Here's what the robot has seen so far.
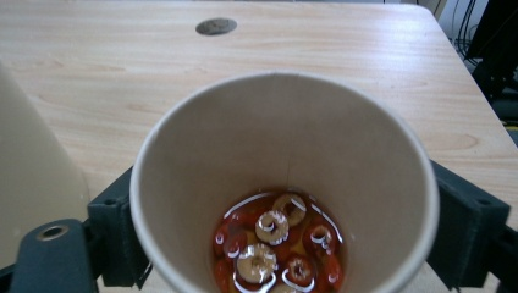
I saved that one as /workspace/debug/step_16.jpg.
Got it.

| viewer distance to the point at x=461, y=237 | 64 millimeters |
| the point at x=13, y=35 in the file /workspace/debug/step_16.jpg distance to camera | 329 millimeters |
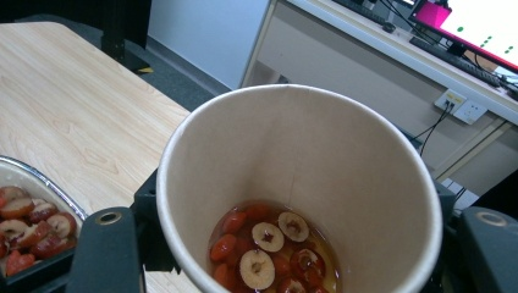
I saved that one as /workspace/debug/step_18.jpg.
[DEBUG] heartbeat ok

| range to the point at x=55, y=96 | 412 millimeters |
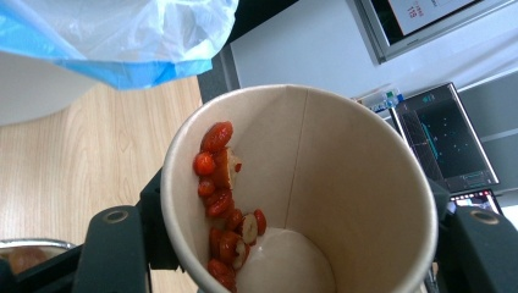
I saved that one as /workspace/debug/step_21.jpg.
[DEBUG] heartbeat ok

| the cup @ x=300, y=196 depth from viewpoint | 135 millimeters |
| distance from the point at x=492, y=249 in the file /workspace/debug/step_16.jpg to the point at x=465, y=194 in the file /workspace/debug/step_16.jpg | 13 millimeters |
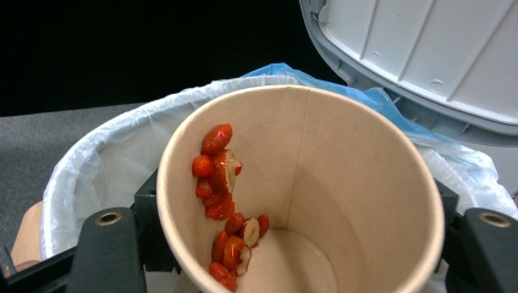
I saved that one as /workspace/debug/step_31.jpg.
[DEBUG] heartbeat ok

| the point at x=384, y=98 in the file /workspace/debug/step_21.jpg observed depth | 1415 millimeters |
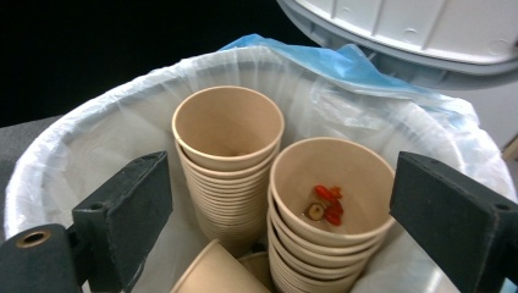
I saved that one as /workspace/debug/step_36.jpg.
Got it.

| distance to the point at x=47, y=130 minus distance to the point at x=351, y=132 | -61 millimeters |
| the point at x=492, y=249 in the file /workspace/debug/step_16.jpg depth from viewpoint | 61 millimeters |
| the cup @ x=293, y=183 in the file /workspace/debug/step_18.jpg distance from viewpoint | 129 millimeters |
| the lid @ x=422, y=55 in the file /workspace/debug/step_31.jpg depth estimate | 160 millimeters |
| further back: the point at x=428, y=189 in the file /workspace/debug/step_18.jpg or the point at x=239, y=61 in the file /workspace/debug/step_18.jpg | the point at x=239, y=61 in the file /workspace/debug/step_18.jpg |
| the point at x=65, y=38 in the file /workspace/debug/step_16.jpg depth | 317 millimeters |
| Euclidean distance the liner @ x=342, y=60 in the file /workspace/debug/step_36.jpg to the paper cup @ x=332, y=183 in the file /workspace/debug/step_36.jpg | 88 millimeters |
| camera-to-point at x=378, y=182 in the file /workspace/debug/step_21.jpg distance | 89 millimeters |
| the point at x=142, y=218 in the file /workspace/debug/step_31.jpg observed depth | 72 millimeters |
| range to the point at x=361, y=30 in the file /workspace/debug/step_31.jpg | 184 millimeters |
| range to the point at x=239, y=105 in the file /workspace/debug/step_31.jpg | 97 millimeters |
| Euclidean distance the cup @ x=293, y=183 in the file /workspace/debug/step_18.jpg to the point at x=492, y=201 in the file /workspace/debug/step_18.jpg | 1236 millimeters |
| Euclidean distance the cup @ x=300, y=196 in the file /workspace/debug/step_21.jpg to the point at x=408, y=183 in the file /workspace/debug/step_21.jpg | 64 millimeters |
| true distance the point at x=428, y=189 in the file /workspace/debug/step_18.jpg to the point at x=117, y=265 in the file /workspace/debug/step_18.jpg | 74 millimeters |
